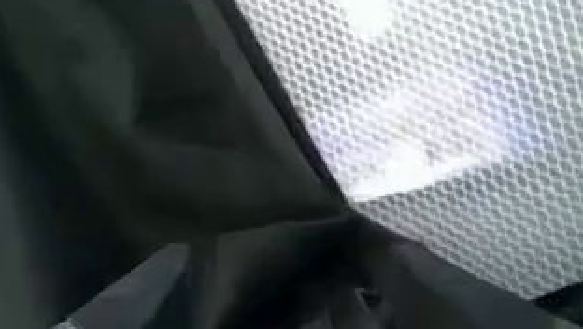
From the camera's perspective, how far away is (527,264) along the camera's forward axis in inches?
7.67

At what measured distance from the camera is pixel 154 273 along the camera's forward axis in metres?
0.088

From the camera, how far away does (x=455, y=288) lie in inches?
3.42

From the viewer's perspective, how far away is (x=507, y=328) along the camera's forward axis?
7.5cm

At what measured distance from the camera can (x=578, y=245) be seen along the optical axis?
19.1cm

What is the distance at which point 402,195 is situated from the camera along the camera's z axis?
0.203 metres

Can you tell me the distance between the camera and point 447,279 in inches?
3.54

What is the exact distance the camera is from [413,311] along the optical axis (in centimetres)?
9.8

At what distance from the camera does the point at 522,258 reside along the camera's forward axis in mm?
195
